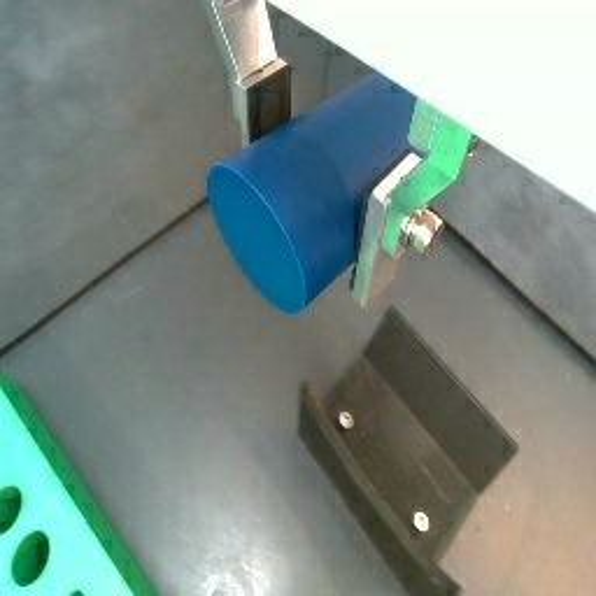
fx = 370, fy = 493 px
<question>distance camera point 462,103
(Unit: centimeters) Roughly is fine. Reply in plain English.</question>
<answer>7cm.</answer>
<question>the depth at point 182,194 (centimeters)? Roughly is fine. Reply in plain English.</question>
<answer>Somewhere near 38cm.</answer>
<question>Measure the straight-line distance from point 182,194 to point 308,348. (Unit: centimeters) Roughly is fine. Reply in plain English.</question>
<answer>Around 18cm, point to point.</answer>
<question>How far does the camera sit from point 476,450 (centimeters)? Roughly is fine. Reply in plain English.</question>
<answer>That's 27cm.</answer>
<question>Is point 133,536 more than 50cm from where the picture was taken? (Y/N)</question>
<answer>N</answer>
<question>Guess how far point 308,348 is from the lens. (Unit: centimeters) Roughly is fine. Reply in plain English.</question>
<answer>It's about 33cm away.</answer>
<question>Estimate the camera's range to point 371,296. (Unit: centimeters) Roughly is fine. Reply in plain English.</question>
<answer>Approximately 13cm.</answer>
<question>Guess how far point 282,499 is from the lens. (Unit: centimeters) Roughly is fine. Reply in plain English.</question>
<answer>It's 28cm away.</answer>
